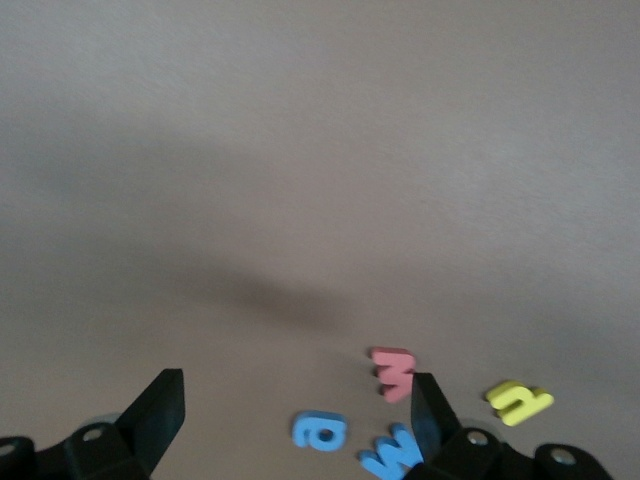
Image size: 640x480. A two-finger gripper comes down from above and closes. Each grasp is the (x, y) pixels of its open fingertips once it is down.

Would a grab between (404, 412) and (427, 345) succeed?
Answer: No

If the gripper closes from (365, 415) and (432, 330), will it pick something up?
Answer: Yes

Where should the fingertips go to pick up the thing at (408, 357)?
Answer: [[367, 391], [422, 347]]

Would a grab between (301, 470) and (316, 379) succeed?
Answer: Yes

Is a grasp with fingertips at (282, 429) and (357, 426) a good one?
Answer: Yes

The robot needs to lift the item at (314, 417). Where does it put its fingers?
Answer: [[316, 456], [321, 397]]

